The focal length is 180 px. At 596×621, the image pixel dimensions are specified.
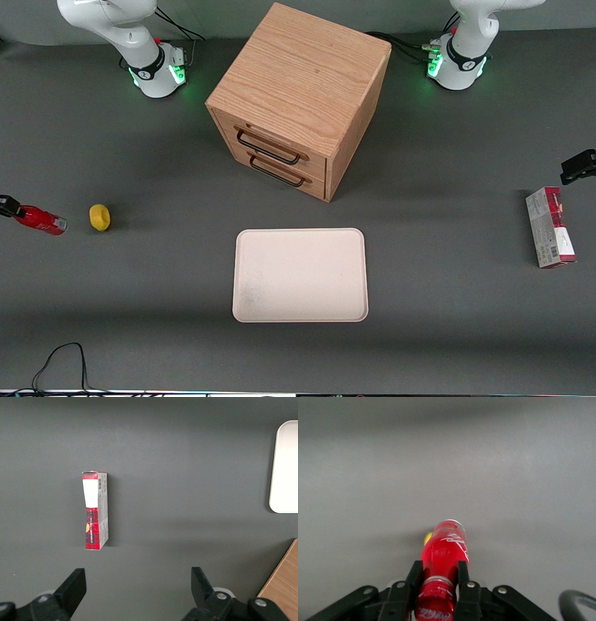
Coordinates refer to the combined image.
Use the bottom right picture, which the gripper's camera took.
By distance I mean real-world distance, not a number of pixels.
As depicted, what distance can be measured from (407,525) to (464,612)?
0.375m

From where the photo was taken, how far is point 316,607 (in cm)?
47.7

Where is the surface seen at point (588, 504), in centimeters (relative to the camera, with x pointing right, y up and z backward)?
(31.7, 1.1, -40.3)

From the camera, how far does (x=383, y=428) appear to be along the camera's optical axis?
414 millimetres

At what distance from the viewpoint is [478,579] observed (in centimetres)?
43.9

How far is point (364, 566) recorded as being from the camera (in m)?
0.455

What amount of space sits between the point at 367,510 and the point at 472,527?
0.259m

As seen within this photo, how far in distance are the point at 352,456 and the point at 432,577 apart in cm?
41.3

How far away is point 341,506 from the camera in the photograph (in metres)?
0.441

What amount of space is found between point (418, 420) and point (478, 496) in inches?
8.71

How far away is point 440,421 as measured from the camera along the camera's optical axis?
15.90 inches

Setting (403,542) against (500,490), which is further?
(403,542)

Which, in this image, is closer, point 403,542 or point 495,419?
point 495,419

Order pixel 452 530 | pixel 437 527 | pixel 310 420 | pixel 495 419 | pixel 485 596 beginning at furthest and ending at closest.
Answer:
1. pixel 310 420
2. pixel 495 419
3. pixel 437 527
4. pixel 452 530
5. pixel 485 596

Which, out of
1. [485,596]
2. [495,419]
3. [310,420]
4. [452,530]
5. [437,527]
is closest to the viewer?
[485,596]

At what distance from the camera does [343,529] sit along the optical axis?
44.8cm

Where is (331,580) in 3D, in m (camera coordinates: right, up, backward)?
(-0.309, -0.187, -0.466)

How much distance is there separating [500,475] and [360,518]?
1.153 ft

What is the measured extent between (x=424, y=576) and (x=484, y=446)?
1.131ft

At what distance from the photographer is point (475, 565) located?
436 millimetres

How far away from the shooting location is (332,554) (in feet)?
1.498

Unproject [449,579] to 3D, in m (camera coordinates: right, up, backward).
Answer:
(0.000, -0.049, -0.125)

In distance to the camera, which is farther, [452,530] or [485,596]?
[452,530]
